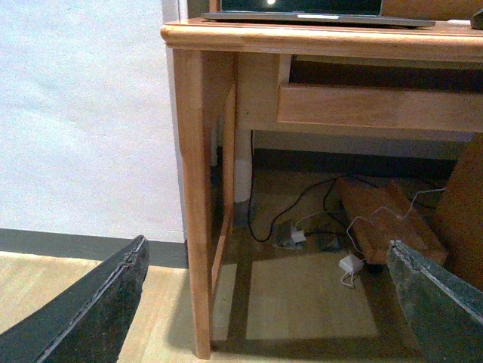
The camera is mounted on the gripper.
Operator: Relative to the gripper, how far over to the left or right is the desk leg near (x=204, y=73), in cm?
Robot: left 5.8
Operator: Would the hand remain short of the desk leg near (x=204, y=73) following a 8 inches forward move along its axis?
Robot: yes
